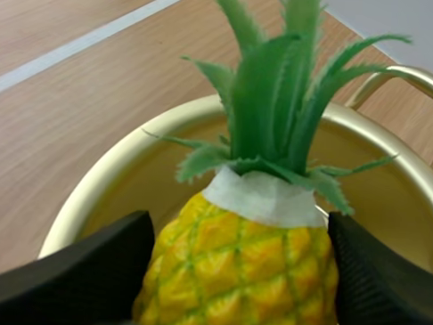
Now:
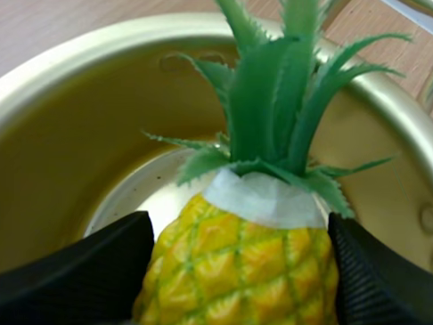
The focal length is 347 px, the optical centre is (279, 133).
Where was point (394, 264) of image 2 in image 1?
on the gripper
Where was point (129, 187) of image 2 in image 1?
hidden
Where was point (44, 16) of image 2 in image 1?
[119, 70]
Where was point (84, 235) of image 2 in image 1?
hidden
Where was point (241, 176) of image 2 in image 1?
moved
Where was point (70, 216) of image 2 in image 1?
hidden
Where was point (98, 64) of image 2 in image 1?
[189, 129]
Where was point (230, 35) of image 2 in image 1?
hidden
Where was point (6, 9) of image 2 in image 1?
[89, 63]
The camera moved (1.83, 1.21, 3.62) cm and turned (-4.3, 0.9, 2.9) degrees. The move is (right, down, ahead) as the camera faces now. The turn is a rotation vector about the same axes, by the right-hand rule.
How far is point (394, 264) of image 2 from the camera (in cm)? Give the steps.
Match in image 1: it moves with the camera, so can't triangulate
Estimated depth ≈ 8.0 cm
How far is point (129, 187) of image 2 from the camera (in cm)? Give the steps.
Match in image 1: hidden, so can't triangulate
Estimated depth ≈ 16.2 cm
